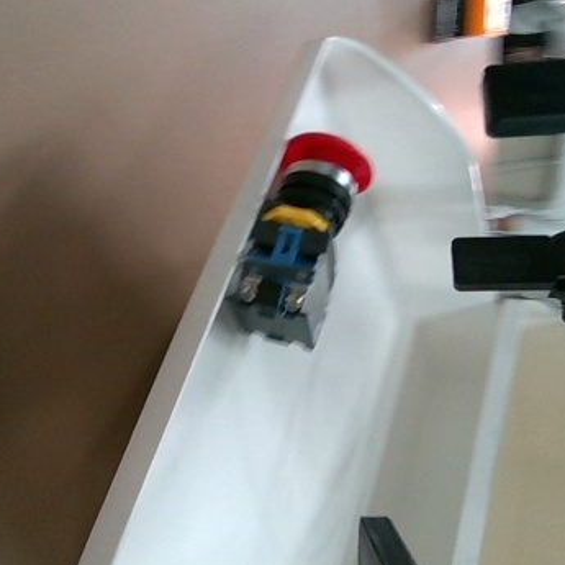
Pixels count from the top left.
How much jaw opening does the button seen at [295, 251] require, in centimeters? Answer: Approximately 3 centimeters.
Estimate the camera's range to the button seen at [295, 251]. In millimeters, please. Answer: Approximately 253 millimeters.
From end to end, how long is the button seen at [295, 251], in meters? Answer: Approximately 0.09 meters.
